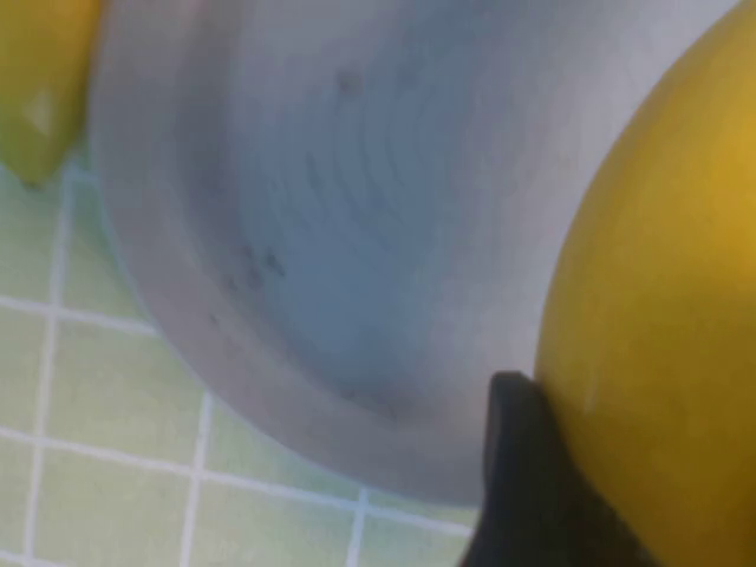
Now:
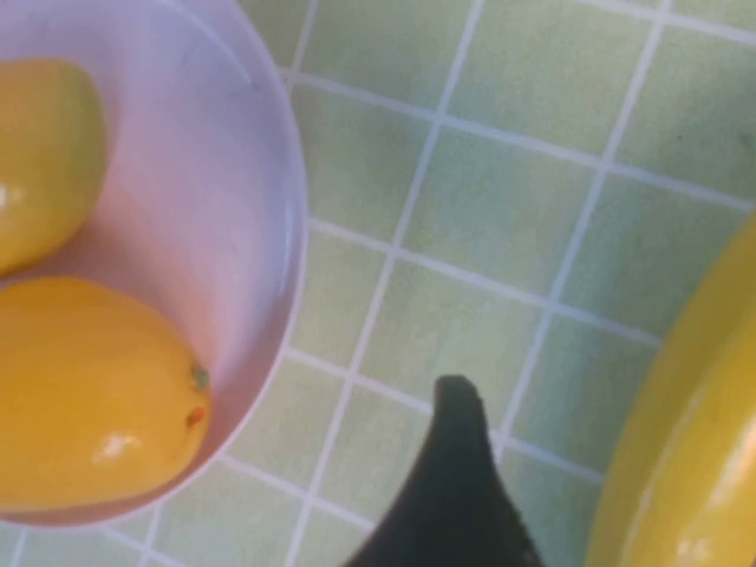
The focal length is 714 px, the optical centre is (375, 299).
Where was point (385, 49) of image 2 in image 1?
out of view
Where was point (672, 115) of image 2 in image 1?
out of view
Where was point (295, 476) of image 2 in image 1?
out of view
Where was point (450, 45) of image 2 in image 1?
out of view
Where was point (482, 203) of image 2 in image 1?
out of view
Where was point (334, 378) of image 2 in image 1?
out of view
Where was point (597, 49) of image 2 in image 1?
out of view
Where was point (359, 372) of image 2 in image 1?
out of view
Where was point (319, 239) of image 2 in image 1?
out of view
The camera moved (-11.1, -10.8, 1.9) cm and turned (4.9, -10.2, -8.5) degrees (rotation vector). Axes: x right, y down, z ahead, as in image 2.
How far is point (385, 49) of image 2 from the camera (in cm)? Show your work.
Same point in image 1: out of view, so can't triangulate
Depth by eye ~ 22.5 cm
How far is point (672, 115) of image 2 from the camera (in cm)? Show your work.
Same point in image 1: out of view, so can't triangulate
Depth by eye ~ 20.0 cm
